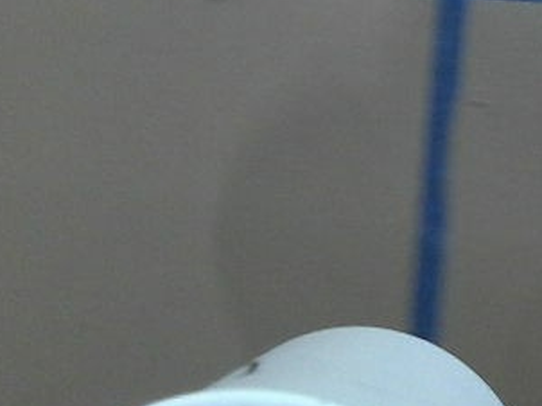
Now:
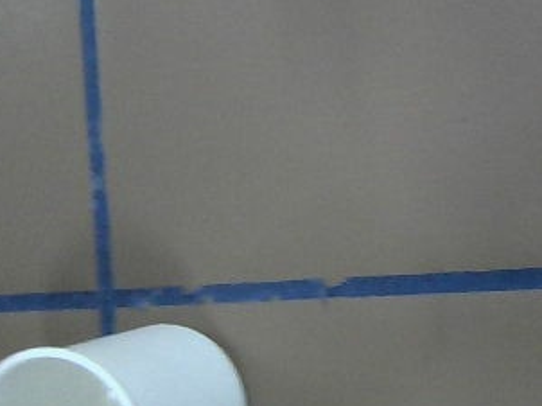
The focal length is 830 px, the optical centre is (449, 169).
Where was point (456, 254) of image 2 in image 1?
out of view
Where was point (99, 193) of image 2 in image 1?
out of view
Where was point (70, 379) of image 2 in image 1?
out of view
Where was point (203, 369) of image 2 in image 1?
out of view
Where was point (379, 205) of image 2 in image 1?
out of view
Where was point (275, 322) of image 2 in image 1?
out of view
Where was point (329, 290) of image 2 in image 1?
out of view
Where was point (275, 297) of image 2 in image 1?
out of view
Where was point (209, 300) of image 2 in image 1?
out of view
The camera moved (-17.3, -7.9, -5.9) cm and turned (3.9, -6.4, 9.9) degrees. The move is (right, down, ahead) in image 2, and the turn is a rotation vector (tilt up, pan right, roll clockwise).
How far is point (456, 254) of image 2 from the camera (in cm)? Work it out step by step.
In image 1: out of view, so can't triangulate
Depth by eye: about 38.1 cm
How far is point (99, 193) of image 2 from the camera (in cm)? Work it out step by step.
In image 1: out of view, so can't triangulate
Depth by eye: about 43.5 cm
